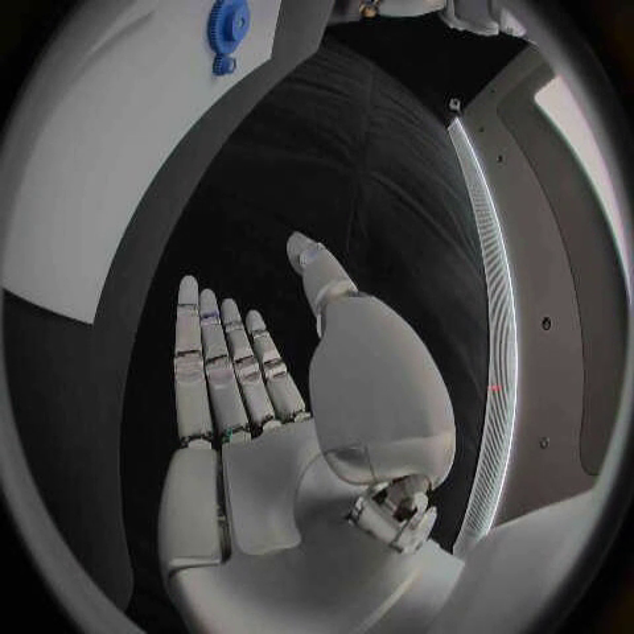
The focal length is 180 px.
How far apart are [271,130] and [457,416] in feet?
5.255

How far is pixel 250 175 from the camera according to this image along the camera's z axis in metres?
0.644

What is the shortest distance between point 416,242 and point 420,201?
320 millimetres

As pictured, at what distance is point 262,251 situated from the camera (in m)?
0.605

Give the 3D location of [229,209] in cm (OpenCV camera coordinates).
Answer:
(-31.6, -33.4, 59.4)

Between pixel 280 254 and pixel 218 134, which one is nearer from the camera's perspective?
pixel 218 134

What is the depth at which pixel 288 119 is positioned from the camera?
762 millimetres

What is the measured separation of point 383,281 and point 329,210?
0.340 meters

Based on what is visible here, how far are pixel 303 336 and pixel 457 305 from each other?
0.964 metres

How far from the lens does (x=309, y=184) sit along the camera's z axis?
0.713 metres

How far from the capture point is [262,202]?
63.7 centimetres

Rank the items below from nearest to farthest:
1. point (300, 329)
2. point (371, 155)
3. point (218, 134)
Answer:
point (218, 134)
point (300, 329)
point (371, 155)

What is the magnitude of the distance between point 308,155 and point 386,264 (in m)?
0.575

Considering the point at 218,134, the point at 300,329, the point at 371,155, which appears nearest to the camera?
the point at 218,134

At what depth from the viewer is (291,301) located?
1.977 feet

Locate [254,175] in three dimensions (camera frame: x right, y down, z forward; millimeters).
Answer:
(-245, -491, 650)

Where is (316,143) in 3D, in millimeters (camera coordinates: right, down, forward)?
(26, -743, 775)

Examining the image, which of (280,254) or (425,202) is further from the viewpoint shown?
(425,202)

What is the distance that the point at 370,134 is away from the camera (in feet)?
3.071

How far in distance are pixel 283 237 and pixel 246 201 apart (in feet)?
0.650

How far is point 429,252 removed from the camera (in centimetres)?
86.4

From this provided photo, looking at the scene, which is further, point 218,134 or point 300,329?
point 300,329

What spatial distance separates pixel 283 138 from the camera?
2.384ft
